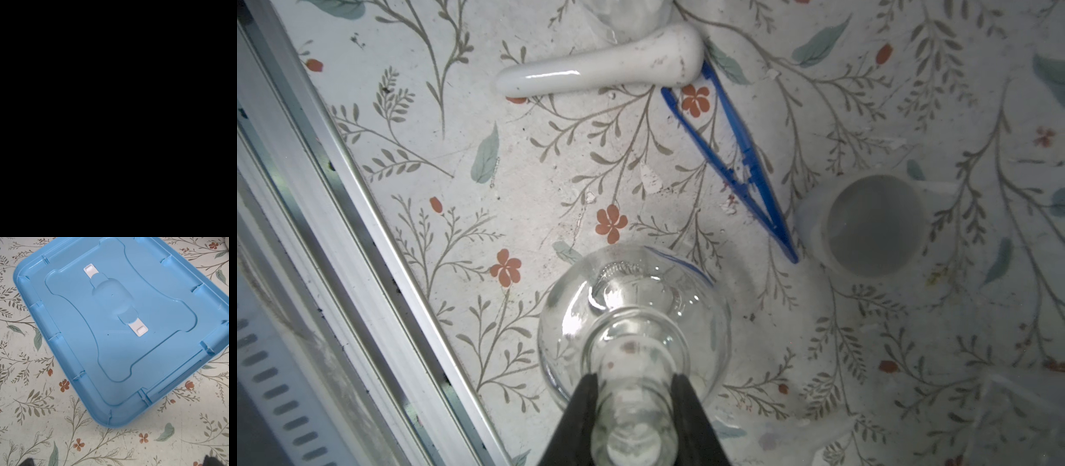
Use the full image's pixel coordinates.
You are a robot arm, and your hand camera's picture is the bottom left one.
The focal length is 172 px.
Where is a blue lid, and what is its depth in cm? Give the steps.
Position in the image: (113, 322)
Edges: (55, 357), (185, 260)
Apparent size = sqrt((185 - 55)^2 + (357 - 260)^2) = 162 px
True size ≈ 25.1 cm
Distance from the camera = focal length * true size / apparent size = 172 * 25.1 / 162 = 26.6 cm
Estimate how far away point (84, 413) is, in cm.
23.2
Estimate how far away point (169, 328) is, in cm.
25.2
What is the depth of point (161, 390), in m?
0.22
